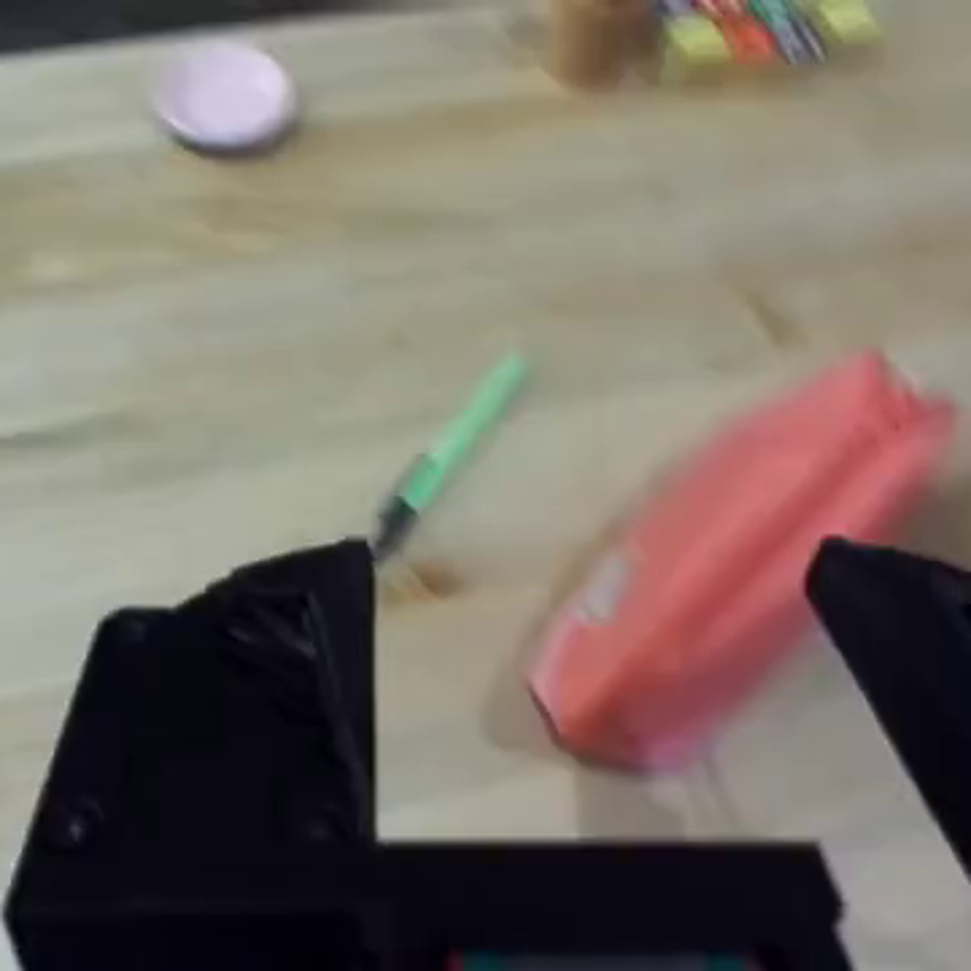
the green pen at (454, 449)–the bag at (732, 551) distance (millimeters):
150
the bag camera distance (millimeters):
402
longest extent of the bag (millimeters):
229
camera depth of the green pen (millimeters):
498
